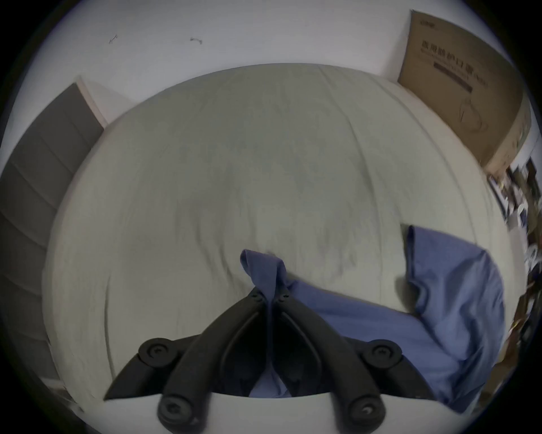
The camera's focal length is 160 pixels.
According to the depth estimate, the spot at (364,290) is 0.10 m from the camera.
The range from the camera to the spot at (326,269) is 0.11 m.
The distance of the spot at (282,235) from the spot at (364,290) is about 0.08 m.
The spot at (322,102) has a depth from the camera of 0.23 m.
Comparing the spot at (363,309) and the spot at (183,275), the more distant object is the spot at (183,275).
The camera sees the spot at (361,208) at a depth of 0.13 m.
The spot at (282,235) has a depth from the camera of 0.13 m.
